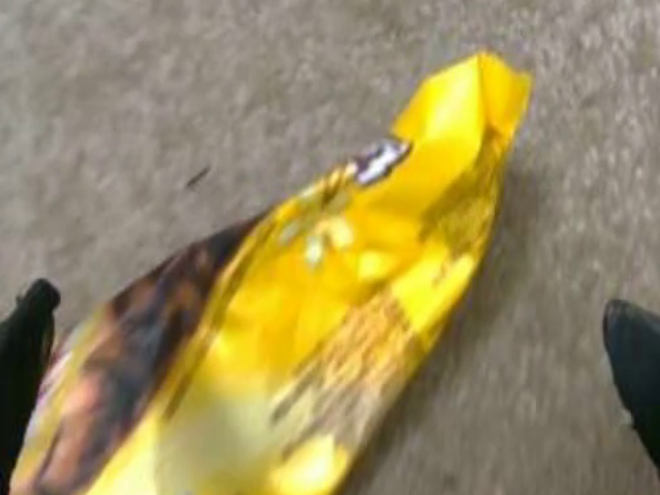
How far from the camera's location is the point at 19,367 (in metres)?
0.10

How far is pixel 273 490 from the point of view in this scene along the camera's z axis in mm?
152

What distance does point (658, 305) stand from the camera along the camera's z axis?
165 millimetres

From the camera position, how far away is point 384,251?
16.1 cm

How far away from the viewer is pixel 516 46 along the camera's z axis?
19.8cm
